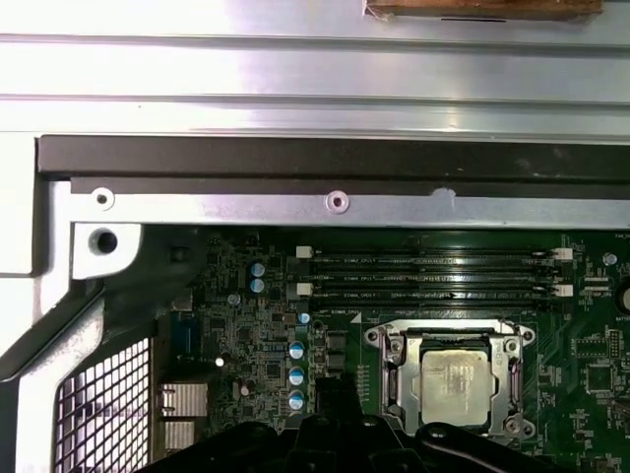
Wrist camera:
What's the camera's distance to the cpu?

Somewhere near 223 millimetres.

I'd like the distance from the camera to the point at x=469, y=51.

262 millimetres or so.

